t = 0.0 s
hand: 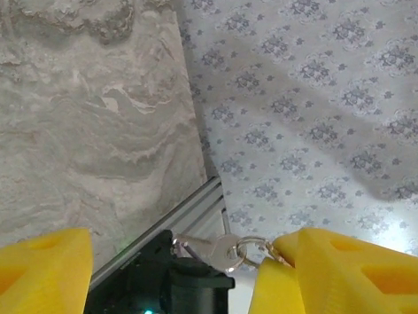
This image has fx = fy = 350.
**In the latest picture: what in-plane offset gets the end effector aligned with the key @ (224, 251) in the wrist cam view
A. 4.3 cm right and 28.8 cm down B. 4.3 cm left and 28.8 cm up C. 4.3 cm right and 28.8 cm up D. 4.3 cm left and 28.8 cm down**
A

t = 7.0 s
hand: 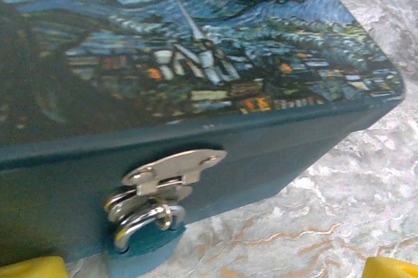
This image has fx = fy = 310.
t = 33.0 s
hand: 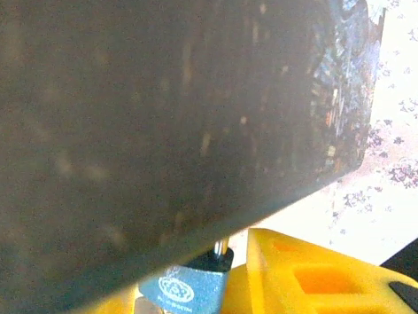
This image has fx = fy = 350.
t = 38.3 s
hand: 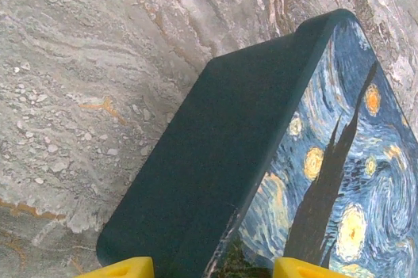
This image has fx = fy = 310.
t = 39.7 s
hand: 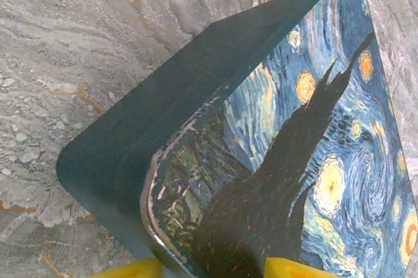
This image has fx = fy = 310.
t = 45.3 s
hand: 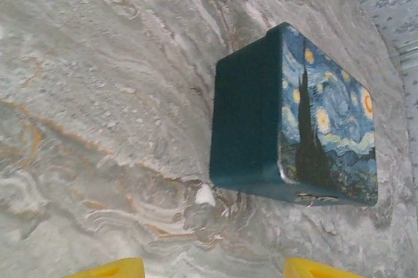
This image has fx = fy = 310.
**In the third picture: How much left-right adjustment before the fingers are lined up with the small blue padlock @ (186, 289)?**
0.2 cm left

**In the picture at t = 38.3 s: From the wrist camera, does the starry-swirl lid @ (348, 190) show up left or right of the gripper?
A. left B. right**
B

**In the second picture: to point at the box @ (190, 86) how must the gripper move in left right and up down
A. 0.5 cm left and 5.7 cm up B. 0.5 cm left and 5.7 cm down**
A

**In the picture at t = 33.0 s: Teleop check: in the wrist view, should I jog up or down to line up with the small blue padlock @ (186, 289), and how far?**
0.7 cm down

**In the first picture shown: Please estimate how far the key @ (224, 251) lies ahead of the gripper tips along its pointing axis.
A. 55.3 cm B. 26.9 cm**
B

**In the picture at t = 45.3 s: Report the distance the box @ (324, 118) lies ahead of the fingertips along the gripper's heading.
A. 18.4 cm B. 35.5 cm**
A

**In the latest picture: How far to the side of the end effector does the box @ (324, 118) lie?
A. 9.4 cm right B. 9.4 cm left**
A

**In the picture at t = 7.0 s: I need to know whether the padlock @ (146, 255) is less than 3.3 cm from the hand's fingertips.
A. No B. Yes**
B

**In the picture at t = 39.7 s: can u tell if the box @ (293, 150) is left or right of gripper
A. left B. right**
B

